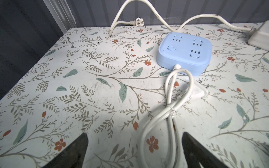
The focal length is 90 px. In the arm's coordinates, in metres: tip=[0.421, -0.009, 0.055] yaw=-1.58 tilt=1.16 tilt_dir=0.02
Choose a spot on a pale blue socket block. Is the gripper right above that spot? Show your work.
Pale blue socket block: at (185, 53)
Spot straight below the gripper: (135, 145)
Gap right in the picture ≈ 0.100 m
Gap up in the picture ≈ 0.137 m
Picture right, in the arm's axes = (cos(yaw), sin(yaw)) = (cos(-1.58), sin(-1.58)) = (-0.009, -1.000)
Picture up, in the arm's axes = (-sin(yaw), cos(yaw)) = (1.000, -0.009)
Move = gap right × picture right + gap up × picture up = 0.100 × (-0.009, -1.000) + 0.137 × (1.000, -0.009) = (0.136, -0.101) m
Goal = tip + move = (0.421, -0.009) + (0.136, -0.101) = (0.557, -0.110) m
Length of the move = √(0.136² + (-0.101)²) = 0.169 m
Lined up (within 0.02 m)? 0.169 ≥ 0.02, so no
